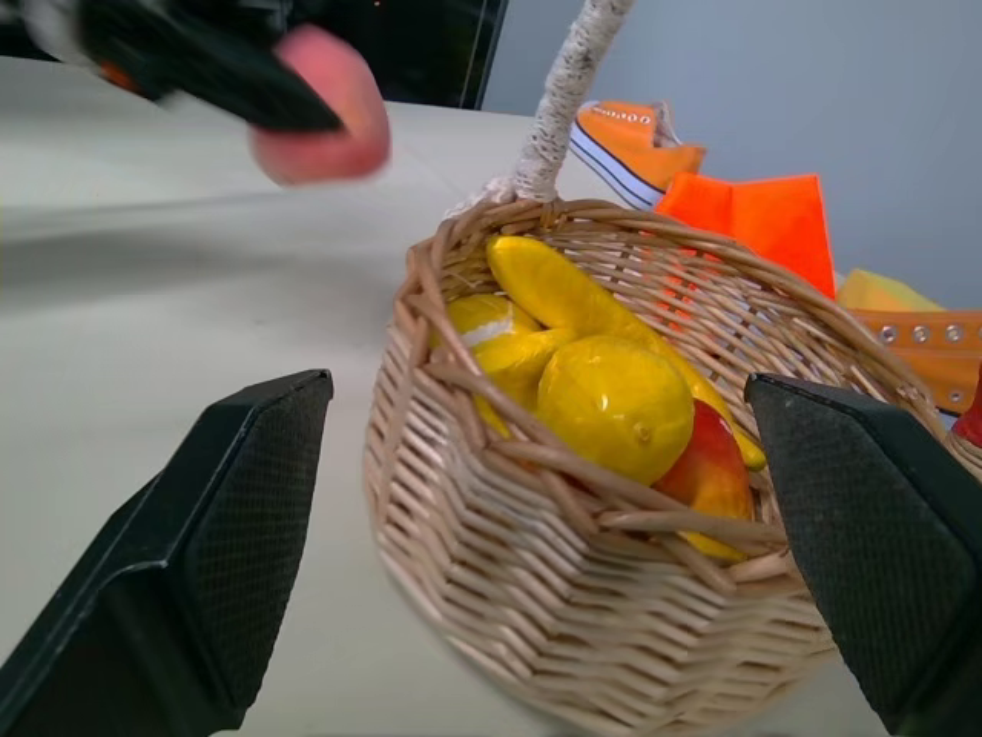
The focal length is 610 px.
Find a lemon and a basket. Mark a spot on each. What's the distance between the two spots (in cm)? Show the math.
Lemon: pixel (616, 399), depth ≈ 18.9 cm
Basket: pixel (550, 567), depth ≈ 16.3 cm
Difference in the image plane ≈ 5.0 cm
Depth difference = 18.9 − 16.3 = 2.6 cm
Distance = √(difference in the image plane² + depth difference²) = √(5.0² + 2.6²) = 5.6 cm
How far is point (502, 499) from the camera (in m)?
0.159
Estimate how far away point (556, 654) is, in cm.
17.7
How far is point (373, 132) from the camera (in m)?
0.261
